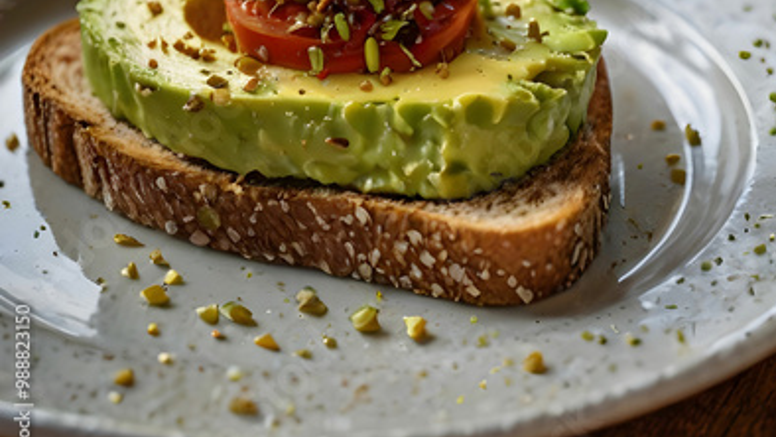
Need to know how long the seeded bread crust is before moving on.
Answer:
10.9 cm.
Please tell me how long the tomato slice at (361, 20) is.
Answer:
4.5 cm.
